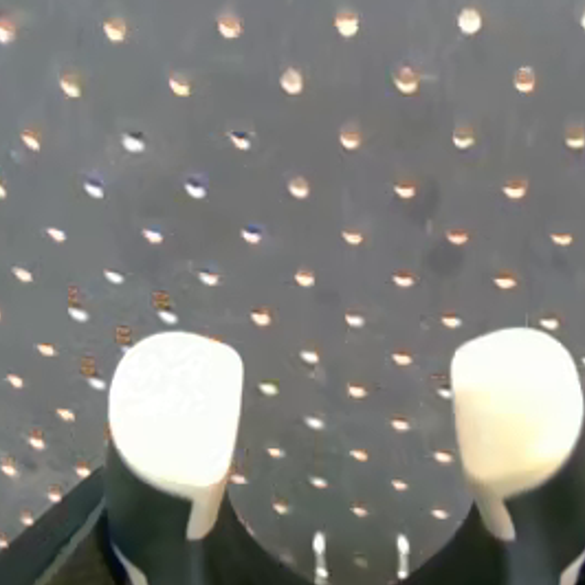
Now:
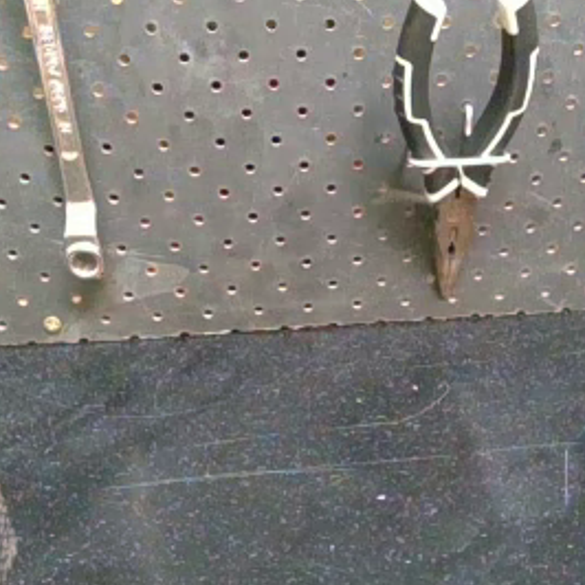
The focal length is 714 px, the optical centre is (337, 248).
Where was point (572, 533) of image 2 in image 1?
out of view
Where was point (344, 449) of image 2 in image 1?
out of view
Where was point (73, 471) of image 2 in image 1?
out of view
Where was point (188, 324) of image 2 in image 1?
out of view
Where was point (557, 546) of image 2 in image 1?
out of view
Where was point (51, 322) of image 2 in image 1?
out of view
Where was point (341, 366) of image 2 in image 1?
out of view
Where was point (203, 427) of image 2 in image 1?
out of view
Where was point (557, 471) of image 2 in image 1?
out of view
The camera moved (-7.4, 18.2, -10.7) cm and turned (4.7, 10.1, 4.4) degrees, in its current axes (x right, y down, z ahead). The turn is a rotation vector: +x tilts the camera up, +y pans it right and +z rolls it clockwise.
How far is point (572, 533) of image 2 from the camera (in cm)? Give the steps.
Match in image 1: out of view, so can't triangulate
Estimated depth: about 28.4 cm
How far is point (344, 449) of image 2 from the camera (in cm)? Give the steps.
Match in image 1: out of view, so can't triangulate
Estimated depth: about 31.8 cm
